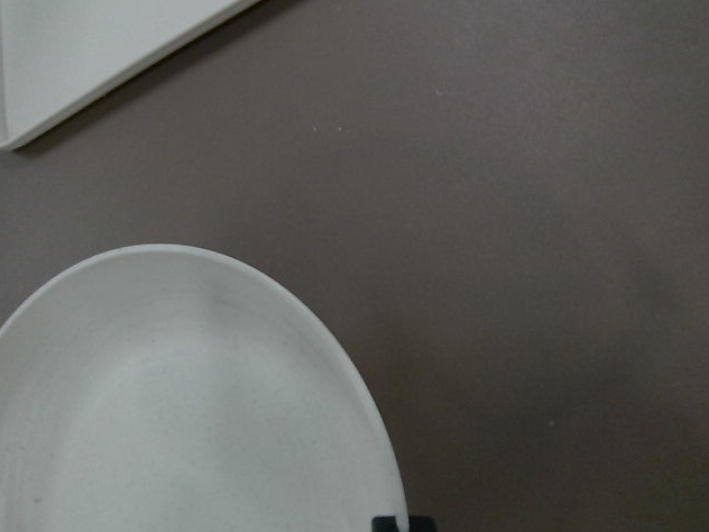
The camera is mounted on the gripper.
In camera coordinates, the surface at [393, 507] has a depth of 16.8 cm.
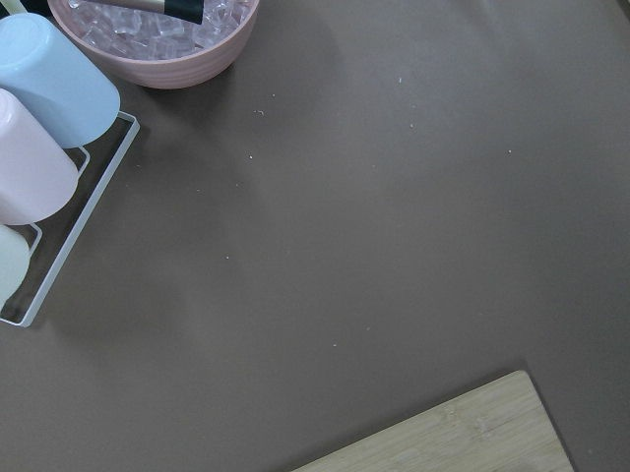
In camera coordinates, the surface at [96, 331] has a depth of 42.2 cm.
